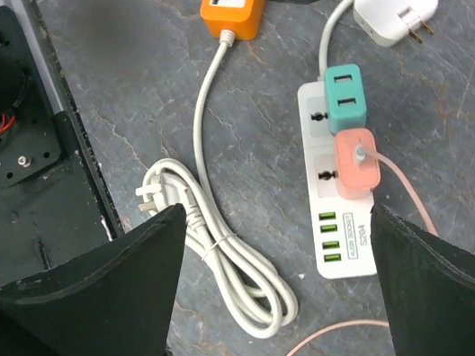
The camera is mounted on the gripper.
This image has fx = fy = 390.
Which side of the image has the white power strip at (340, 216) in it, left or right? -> right
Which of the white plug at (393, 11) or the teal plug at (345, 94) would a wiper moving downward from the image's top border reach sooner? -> the white plug
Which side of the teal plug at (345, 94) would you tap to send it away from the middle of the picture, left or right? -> left
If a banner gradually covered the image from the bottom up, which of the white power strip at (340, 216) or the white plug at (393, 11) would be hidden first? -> the white power strip
